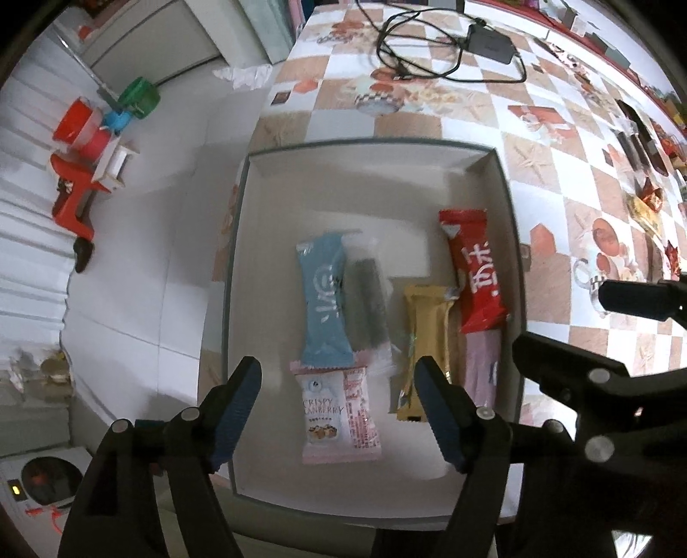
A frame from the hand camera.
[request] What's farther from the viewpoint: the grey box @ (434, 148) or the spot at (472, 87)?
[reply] spot at (472, 87)
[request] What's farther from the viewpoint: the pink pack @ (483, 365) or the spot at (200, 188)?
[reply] spot at (200, 188)
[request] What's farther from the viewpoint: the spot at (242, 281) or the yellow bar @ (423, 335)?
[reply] spot at (242, 281)
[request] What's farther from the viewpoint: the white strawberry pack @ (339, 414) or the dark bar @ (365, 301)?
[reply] dark bar
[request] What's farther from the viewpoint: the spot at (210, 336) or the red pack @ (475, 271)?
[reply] spot at (210, 336)
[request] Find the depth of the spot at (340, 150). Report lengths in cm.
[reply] 19.6
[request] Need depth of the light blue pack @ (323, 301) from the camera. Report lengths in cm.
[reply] 18.8
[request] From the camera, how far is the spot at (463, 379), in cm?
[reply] 16.5
